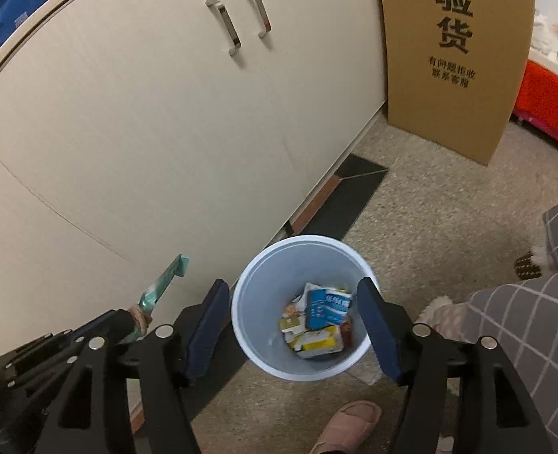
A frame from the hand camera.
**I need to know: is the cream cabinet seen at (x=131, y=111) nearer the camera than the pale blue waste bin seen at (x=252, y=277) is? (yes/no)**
Yes.

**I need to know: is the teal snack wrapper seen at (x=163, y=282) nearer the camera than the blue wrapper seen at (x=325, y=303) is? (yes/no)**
Yes.

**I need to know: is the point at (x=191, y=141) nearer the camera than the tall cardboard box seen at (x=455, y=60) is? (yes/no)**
Yes.

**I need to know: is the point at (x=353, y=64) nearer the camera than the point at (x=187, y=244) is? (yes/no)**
No.

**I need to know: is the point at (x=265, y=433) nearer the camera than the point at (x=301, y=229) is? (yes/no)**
Yes.

